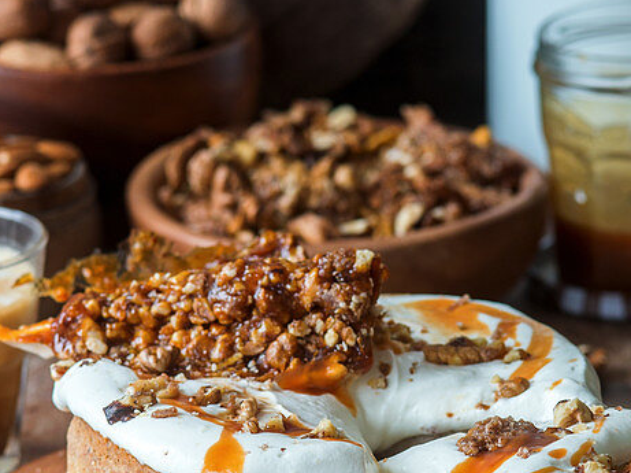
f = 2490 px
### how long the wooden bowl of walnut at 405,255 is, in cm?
14.5 cm.

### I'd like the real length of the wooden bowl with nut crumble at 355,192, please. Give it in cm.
14.8 cm.

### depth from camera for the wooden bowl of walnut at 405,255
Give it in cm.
86.2 cm.

